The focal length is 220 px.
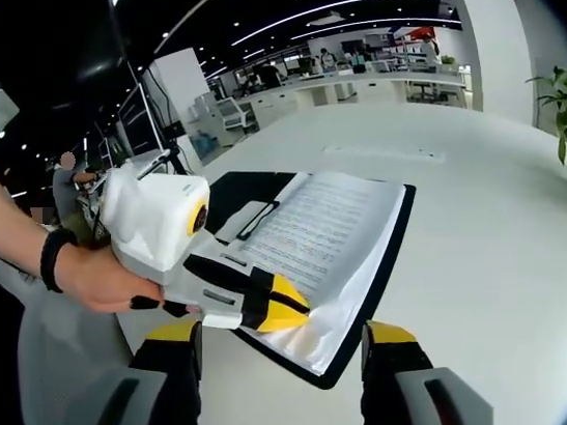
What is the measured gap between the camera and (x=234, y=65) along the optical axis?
4656 millimetres

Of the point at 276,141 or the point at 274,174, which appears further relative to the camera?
the point at 276,141

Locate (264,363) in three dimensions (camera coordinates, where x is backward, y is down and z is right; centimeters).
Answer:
(-17.1, 14.2, -1.7)

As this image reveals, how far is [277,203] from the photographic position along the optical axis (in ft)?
1.218

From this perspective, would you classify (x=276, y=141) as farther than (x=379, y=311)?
Yes

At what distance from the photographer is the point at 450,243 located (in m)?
0.209

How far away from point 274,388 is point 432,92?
4.631m

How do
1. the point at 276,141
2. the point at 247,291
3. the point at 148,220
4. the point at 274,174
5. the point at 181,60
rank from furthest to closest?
the point at 181,60, the point at 276,141, the point at 274,174, the point at 247,291, the point at 148,220

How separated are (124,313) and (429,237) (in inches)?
18.77

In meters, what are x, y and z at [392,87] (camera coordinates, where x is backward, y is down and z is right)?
(-1.753, -1.284, 1.096)

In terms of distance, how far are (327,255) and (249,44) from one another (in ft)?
20.157

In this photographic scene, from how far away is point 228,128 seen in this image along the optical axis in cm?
325.0

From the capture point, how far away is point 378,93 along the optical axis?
1.869m

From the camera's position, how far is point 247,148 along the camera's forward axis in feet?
2.454

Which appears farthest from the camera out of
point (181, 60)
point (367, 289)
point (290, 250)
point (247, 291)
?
point (181, 60)

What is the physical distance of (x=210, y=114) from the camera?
3.431 metres

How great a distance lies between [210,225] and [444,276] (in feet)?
1.259

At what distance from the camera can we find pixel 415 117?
59.5 centimetres

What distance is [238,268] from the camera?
0.186 meters

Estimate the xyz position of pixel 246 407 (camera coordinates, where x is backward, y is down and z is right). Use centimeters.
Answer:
(-13.5, 17.4, -3.2)

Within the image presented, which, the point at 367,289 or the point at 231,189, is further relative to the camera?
the point at 231,189

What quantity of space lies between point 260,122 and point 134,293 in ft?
10.277

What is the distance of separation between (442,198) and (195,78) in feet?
16.442
